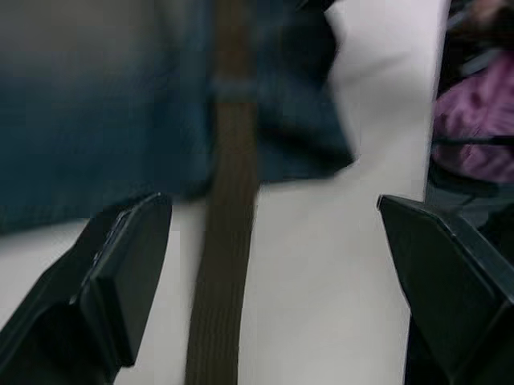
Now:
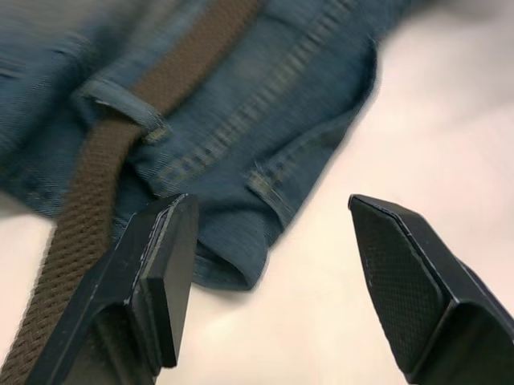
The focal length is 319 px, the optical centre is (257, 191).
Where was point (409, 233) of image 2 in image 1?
on the gripper
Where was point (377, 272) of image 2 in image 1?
on the gripper
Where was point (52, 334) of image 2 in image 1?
on the gripper
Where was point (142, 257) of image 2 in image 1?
on the gripper
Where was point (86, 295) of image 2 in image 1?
on the gripper
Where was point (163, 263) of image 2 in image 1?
on the gripper
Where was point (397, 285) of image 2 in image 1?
on the gripper
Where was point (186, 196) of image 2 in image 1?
on the gripper
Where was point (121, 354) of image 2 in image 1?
on the gripper
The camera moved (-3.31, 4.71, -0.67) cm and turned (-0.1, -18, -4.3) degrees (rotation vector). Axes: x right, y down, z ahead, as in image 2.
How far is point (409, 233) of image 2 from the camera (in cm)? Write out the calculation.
Same point in image 1: it moves with the camera, so can't triangulate
Depth ≈ 6.8 cm
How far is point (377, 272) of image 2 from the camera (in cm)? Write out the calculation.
Same point in image 1: it moves with the camera, so can't triangulate
Depth ≈ 8.2 cm
